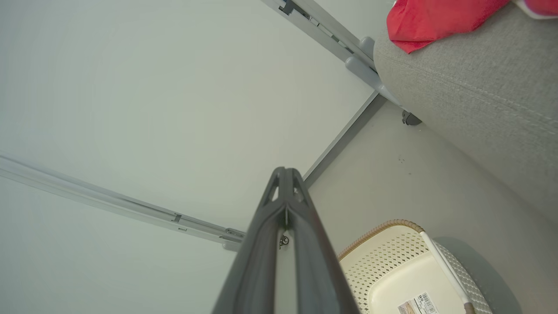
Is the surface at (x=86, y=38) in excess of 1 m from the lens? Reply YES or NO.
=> NO.
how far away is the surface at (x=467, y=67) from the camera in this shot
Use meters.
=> About 0.212 m.
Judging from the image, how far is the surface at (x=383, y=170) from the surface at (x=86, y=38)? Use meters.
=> About 0.991 m.
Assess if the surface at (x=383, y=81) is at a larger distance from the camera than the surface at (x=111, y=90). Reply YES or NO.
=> NO.
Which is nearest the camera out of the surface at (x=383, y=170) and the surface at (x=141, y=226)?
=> The surface at (x=383, y=170).
